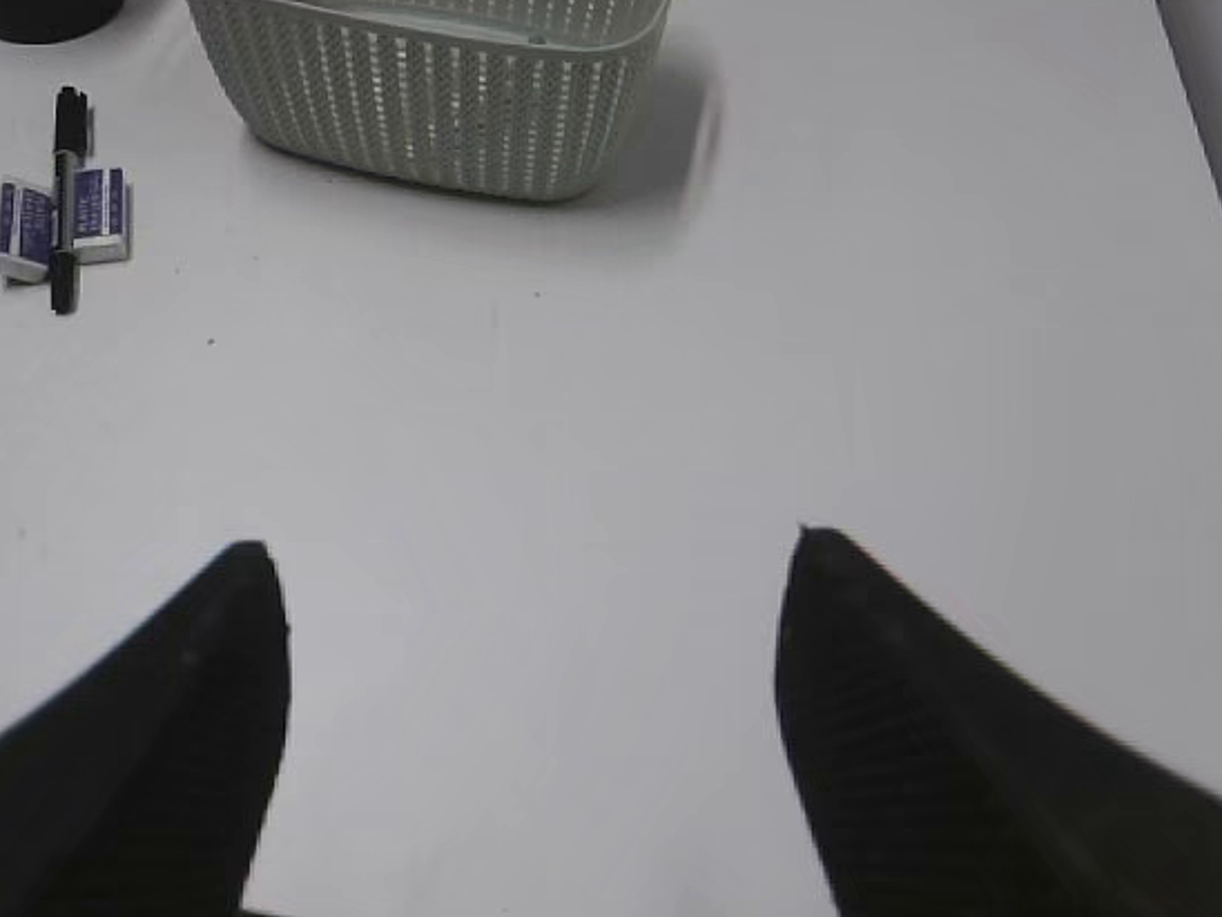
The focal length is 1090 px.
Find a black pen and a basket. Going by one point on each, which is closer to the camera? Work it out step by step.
Black pen: pixel (61, 192), depth ≈ 47.2 cm
Basket: pixel (435, 36), depth ≈ 41.6 cm
Comparison: 41.6 < 47.2
Closer: basket
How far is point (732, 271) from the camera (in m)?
0.471
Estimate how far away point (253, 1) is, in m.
0.427
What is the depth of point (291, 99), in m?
0.464
